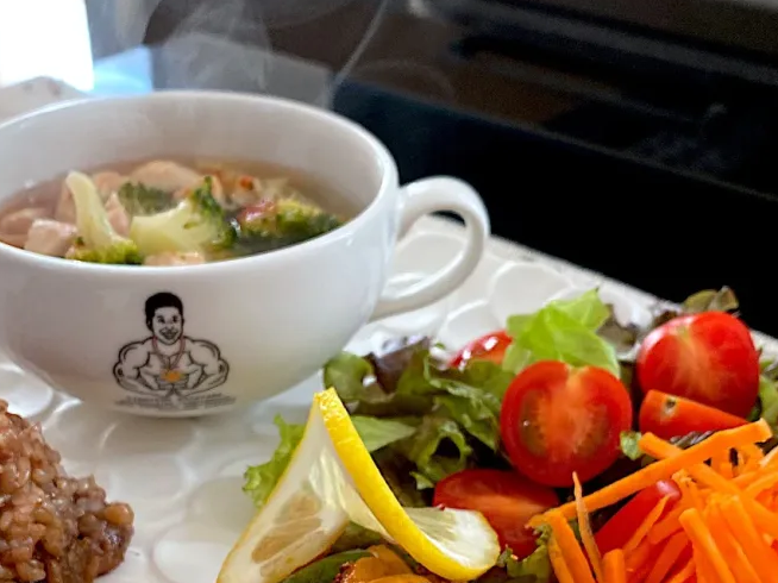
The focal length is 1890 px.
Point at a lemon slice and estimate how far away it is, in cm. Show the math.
Location: (340, 502)
Edges: (259, 511), (489, 526)
Size in the image = sqrt((489 - 259)**2 + (526 - 511)**2) = 230 px
True size ~ 4.7 cm
Depth = focal length * true size / size in the image = 1890 * 4.7 / 230 = 38.6 cm
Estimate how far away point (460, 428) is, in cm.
43.5
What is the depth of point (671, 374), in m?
0.441
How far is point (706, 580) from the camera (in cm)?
37.4
